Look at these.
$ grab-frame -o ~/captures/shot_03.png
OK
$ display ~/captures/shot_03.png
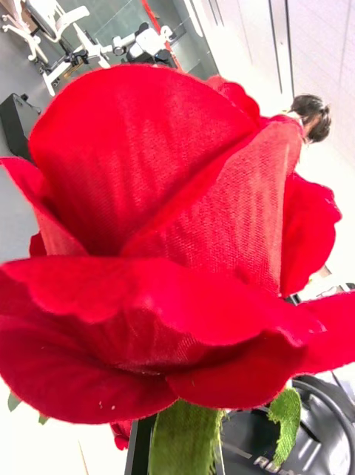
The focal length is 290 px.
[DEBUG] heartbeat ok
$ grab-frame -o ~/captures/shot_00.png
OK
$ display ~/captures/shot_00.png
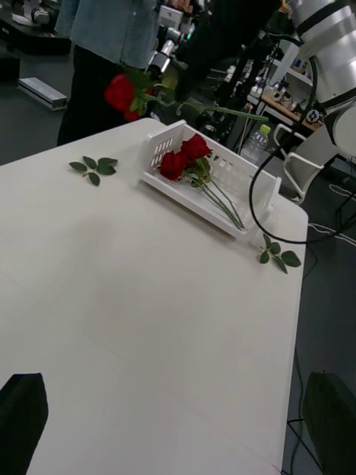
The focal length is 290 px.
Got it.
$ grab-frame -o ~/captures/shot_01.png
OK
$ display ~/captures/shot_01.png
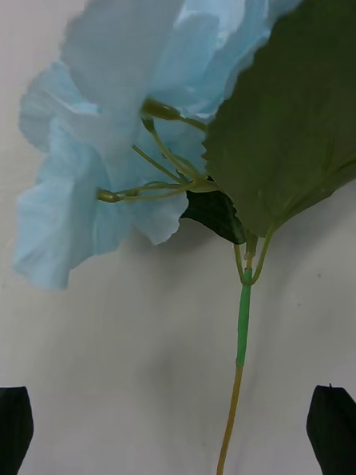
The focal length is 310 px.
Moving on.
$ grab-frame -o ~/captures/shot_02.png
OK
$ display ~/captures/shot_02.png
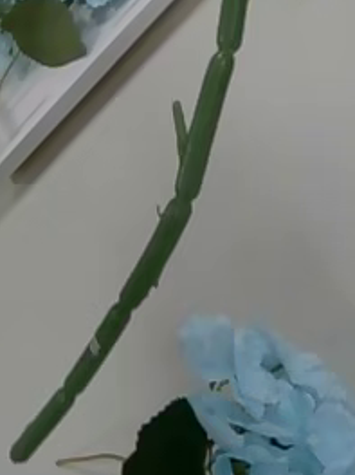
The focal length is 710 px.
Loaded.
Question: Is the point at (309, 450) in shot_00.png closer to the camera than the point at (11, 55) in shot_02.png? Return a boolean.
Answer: False

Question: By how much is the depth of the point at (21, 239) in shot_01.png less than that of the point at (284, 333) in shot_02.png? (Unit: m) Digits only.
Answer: 0.40

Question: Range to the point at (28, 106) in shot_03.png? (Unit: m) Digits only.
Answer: 2.52

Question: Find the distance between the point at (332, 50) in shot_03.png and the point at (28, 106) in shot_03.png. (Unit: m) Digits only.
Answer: 3.43

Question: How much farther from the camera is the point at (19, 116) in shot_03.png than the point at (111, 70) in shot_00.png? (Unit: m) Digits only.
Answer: 1.08

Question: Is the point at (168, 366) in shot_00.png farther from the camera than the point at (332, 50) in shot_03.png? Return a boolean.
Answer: False

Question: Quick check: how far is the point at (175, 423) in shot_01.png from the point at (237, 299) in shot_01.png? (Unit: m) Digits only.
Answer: 0.08

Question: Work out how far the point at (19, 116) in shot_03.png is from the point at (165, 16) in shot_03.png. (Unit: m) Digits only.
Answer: 4.41

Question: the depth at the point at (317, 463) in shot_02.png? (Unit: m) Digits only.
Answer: 0.38

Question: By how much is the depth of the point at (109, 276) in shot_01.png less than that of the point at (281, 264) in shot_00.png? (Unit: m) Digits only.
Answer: 0.59

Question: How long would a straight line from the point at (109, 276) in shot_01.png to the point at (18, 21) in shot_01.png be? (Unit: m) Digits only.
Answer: 0.16

